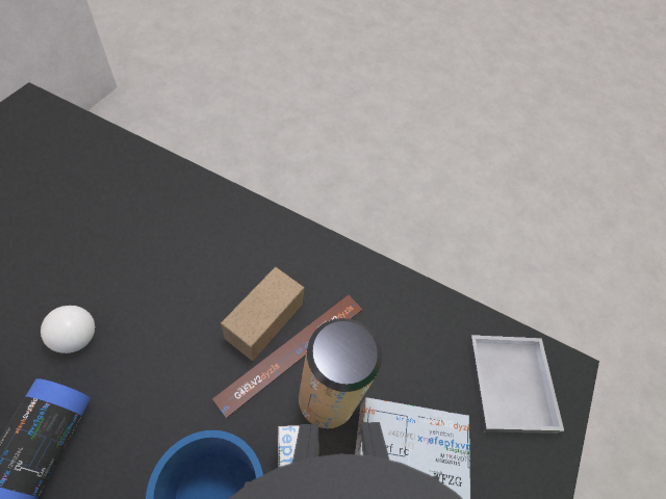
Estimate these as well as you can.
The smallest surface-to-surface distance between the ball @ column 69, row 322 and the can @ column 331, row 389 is 19.6 cm.
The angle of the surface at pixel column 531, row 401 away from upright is 90°.
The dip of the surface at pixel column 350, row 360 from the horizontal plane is 0°.
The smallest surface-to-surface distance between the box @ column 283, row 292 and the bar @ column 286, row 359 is 0.6 cm.
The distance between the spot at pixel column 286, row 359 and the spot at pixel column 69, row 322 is 19.5 cm.
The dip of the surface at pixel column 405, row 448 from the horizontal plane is 0°.
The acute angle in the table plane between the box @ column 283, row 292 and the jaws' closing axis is 52°.
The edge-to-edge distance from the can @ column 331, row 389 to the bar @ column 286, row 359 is 1.9 cm.
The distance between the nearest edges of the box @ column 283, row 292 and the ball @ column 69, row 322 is 11.6 cm.
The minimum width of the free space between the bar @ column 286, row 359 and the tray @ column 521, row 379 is 11.3 cm.
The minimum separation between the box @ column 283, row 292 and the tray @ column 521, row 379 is 17.4 cm.
